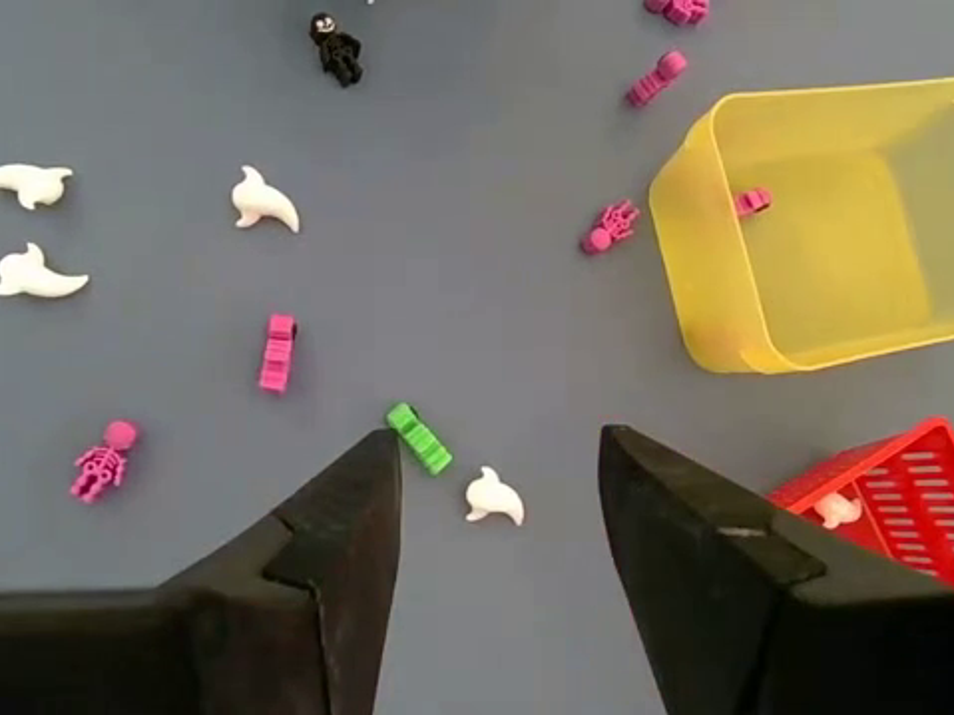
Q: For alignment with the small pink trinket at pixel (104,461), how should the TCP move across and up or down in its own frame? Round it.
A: The in-plane displacement from the gripper axis to the small pink trinket at pixel (104,461) amounts to 14 cm to the left and 7 cm down.
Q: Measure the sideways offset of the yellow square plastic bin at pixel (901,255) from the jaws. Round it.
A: 26 cm to the right to line up with the yellow square plastic bin.
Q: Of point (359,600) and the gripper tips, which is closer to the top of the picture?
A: The gripper tips are closer to the top edge than point (359,600).
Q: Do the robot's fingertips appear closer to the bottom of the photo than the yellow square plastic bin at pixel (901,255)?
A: Yes.
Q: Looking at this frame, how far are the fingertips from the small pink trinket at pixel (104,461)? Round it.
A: The fingertips are 21 cm from the small pink trinket at pixel (104,461).
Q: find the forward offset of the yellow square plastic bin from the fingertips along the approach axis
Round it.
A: Around 28 cm to go.
